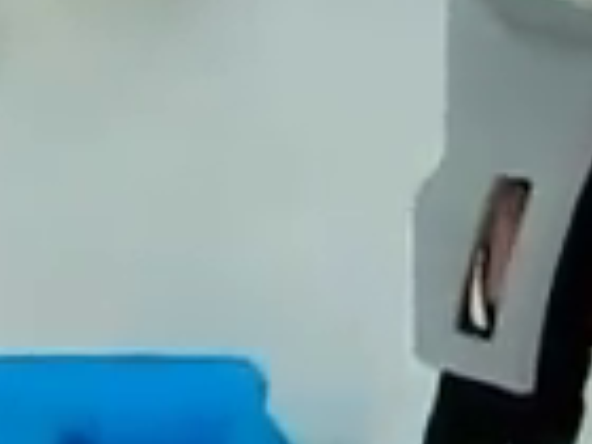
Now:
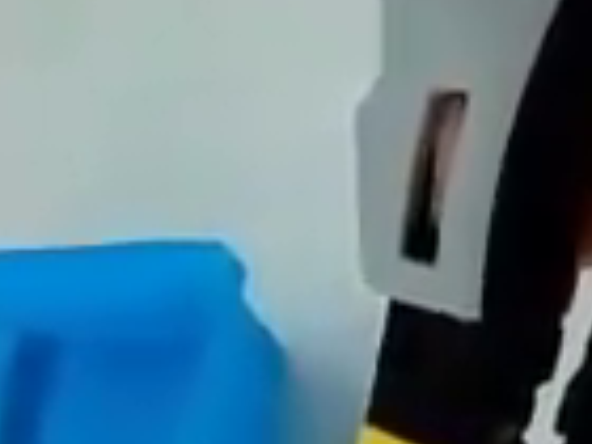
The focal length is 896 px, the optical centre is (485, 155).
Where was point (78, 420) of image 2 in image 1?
out of view
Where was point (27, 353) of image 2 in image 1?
out of view
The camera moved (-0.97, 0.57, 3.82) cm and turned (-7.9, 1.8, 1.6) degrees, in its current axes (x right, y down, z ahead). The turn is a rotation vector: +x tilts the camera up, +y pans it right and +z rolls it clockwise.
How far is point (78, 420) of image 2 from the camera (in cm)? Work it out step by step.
Match in image 1: out of view, so can't triangulate
Estimated depth ~ 27.5 cm
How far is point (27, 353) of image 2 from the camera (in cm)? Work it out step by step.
Match in image 1: out of view, so can't triangulate
Estimated depth ~ 28.3 cm
